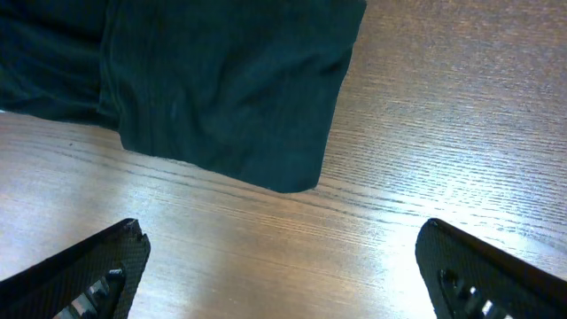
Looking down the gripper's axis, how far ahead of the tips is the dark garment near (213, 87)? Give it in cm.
11.1
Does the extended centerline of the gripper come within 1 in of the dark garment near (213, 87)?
Nope
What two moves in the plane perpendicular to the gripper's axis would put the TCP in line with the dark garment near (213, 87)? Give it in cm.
left by 4.3; up by 3.7
